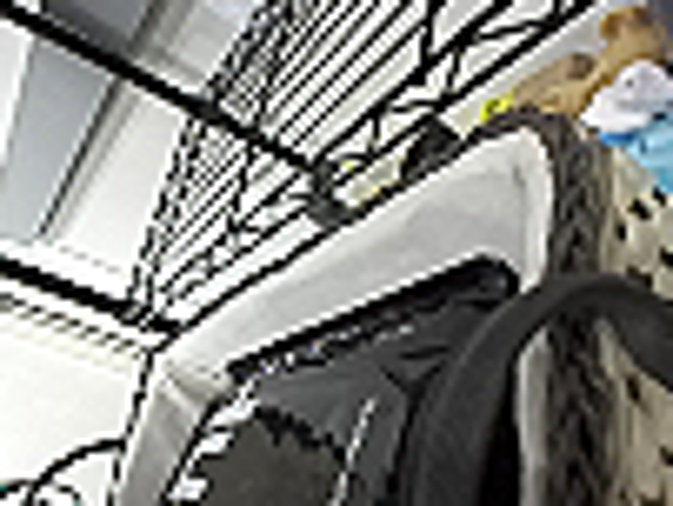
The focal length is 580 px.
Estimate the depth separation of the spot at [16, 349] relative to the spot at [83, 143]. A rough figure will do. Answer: 160 cm
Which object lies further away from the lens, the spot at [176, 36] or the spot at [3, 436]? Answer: The spot at [3, 436]
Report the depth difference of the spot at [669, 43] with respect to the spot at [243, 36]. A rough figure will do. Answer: -31 cm
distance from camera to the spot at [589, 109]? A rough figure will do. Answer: 50 cm
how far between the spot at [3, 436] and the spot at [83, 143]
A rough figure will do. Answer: 206 cm
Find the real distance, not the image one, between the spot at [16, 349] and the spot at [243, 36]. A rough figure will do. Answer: 244 cm
